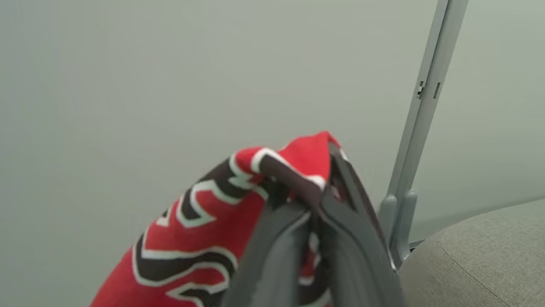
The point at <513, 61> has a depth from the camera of 0.82 m.
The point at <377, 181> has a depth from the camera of 0.80 m.
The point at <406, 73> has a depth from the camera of 0.71 m.
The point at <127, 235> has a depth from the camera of 0.60 m.
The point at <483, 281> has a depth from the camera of 0.47 m.
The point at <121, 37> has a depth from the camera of 0.47 m.
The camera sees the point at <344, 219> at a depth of 0.08 m.
